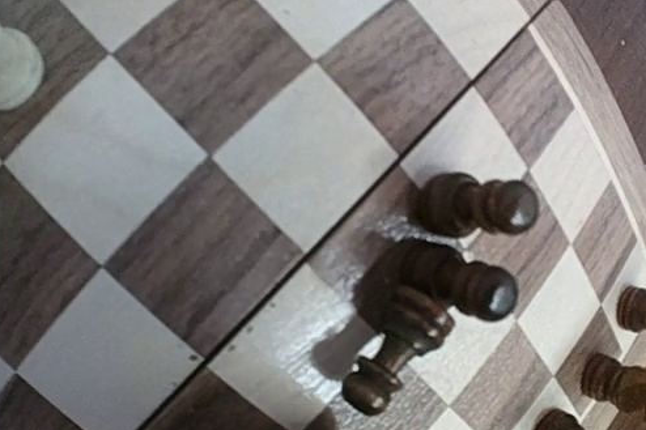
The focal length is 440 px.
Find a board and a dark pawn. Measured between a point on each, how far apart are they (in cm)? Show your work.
Board: at (124, 313), depth ≈ 8.2 cm
Dark pawn: at (419, 324), depth ≈ 8.7 cm
Gap in the image plane ≈ 5.9 cm
Depth gap = 8.7 - 8.2 = 0.5 cm
Straight-line distance = √(gap in the image plane² + depth gap²) = √(5.9² + 0.5²) = 5.9 cm
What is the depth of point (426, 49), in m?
0.097
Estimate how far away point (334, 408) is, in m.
0.098
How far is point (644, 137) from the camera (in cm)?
16.7
